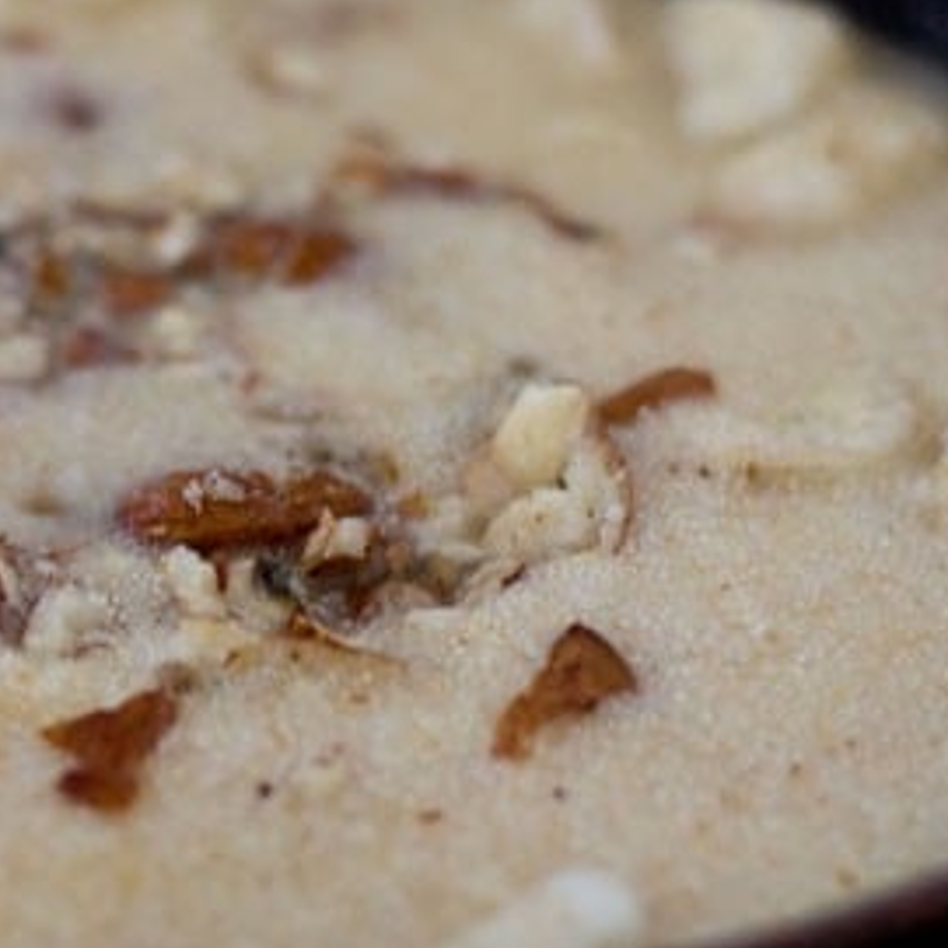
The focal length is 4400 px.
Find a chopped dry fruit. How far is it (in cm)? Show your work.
Location: (239, 508)
Edge pixels: (117, 515), (369, 501)
Size in the image = sqrt((369 - 117)^2 + (515 - 501)^2) = 252 px
Physical size: about 2.2 cm
Depth = focal length * physical size / size in the image = 4400 * 2.2 / 252 = 38.4 cm
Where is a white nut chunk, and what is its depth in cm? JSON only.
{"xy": [533, 935], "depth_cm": 33.1}
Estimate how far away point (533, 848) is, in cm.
35.1
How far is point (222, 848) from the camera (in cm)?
35.1
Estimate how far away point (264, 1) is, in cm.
48.3
